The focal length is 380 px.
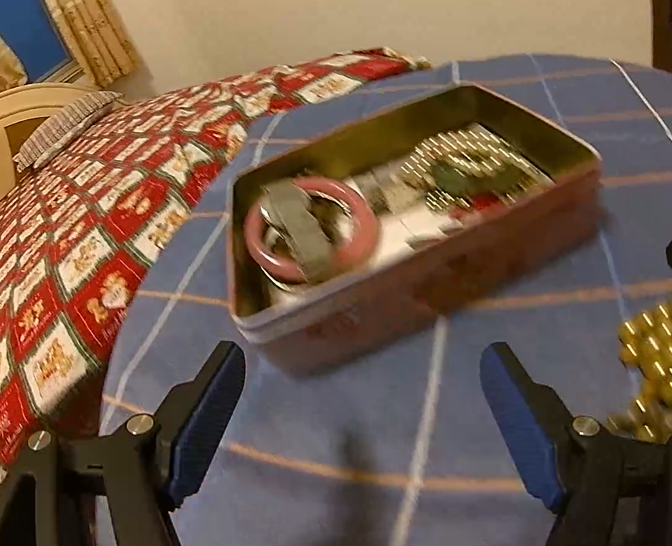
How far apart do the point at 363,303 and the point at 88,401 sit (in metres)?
0.295

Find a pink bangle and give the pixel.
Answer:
(351, 246)

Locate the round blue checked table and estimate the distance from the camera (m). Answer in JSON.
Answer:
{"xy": [420, 470], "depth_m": 0.136}

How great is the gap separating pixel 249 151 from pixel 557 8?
1.193 meters

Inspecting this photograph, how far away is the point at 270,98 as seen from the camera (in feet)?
1.560

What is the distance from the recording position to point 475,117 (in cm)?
27.2

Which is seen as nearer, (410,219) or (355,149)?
(410,219)

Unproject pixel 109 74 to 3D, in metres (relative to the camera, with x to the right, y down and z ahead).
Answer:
(-1.279, -1.059, 1.635)

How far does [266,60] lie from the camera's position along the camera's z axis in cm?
181.5

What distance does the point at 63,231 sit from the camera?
1.549 ft

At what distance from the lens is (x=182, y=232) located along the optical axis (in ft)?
1.040

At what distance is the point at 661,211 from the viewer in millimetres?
165

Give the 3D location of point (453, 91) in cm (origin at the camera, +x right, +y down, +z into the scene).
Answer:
(8.9, -13.8, 25.8)

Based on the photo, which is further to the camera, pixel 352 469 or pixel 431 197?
pixel 431 197

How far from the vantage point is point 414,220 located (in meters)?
0.236

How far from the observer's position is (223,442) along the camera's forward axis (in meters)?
0.169

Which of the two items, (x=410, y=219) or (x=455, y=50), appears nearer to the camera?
(x=410, y=219)

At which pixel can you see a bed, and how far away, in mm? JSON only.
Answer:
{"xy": [46, 253], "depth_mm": 434}

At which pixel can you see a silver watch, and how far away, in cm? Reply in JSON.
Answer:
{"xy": [305, 231], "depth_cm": 19.2}

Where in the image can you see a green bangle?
[457, 175]

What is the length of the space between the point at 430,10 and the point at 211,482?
1508 millimetres

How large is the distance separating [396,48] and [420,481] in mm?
1601

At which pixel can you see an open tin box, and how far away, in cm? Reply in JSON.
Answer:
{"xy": [420, 290], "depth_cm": 16.8}
